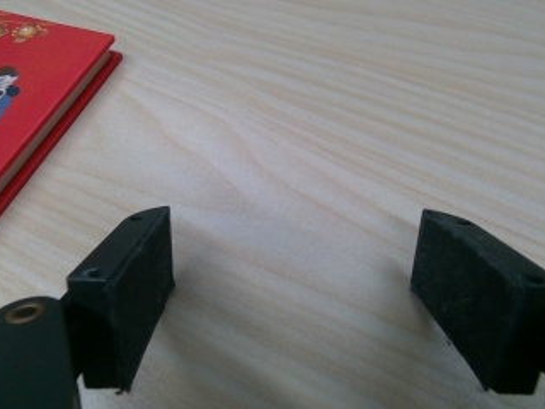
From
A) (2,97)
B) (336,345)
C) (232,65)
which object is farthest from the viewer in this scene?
(232,65)

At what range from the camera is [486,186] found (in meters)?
0.122

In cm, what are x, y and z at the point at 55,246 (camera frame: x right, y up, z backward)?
(-6.4, -1.2, -10.5)

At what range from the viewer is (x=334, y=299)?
3.99 inches

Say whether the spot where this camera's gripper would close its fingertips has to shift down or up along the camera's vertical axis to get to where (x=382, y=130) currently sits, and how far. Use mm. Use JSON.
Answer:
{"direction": "up", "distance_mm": 35}

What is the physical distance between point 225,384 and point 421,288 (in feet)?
0.181

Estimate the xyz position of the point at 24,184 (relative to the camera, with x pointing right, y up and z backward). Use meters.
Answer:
(-0.080, 0.006, -0.115)

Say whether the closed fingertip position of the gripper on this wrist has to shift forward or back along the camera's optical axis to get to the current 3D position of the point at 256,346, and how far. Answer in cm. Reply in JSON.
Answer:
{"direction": "back", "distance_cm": 1.9}

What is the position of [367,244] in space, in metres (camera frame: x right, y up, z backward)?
(0.028, -0.012, -0.110)

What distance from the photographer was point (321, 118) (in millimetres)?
135

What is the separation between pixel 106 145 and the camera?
12.4 centimetres

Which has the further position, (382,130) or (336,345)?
(382,130)

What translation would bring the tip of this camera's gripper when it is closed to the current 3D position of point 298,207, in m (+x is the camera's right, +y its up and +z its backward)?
(0.004, 0.008, -0.003)

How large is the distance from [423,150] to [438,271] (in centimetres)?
5.9

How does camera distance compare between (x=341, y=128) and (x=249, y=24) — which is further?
(x=249, y=24)

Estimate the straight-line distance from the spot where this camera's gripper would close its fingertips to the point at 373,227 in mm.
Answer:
27

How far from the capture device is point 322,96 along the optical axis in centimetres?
14.0

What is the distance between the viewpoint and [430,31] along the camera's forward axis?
0.163 m

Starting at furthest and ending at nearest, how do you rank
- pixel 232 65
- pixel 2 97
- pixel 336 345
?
1. pixel 232 65
2. pixel 2 97
3. pixel 336 345

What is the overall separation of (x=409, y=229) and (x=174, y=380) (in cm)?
7.8

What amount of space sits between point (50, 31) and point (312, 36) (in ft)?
0.343

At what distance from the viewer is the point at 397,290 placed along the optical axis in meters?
0.103

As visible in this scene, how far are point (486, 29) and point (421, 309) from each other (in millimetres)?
133

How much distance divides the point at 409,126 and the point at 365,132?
0.054 ft

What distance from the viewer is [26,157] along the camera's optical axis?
4.52 inches

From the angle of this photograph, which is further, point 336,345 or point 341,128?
point 341,128

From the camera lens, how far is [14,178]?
0.372 feet
